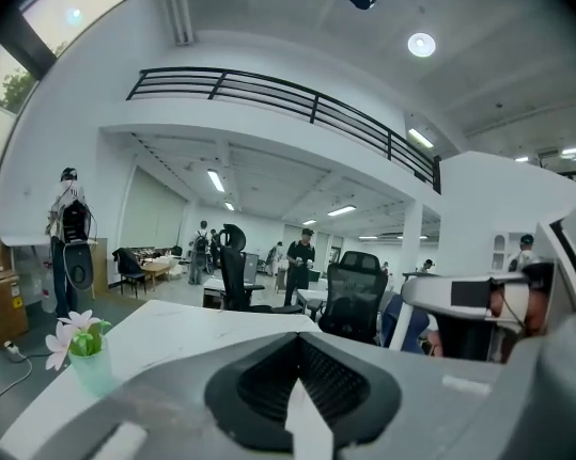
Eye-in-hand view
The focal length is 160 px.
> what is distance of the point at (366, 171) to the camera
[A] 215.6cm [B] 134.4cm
A
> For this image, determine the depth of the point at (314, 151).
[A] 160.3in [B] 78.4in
B
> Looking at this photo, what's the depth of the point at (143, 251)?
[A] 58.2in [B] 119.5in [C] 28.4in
B
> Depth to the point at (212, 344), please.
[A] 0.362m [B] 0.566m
A
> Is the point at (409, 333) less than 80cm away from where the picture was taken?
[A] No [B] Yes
A
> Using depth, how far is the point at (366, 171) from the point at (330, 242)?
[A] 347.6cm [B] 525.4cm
A
